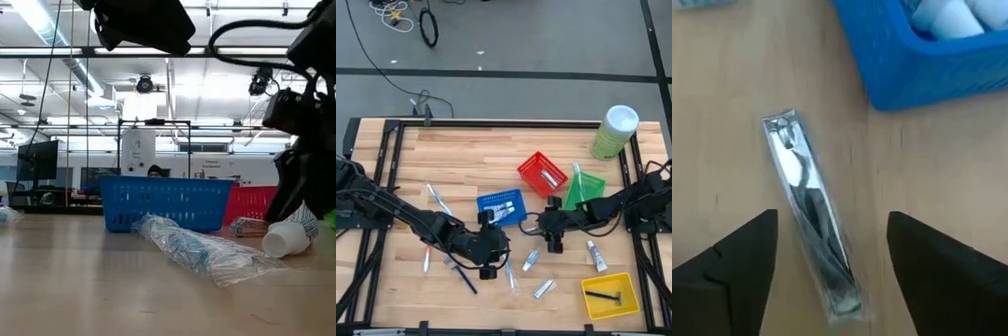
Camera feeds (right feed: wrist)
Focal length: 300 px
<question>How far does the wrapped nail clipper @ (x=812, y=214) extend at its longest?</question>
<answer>0.079 m</answer>
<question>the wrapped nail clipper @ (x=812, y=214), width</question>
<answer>0.014 m</answer>
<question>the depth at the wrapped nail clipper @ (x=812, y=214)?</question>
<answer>0.108 m</answer>
